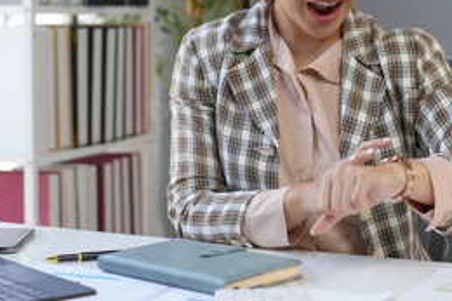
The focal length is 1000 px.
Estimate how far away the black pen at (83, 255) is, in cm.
146.1
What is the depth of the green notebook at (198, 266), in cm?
133.8
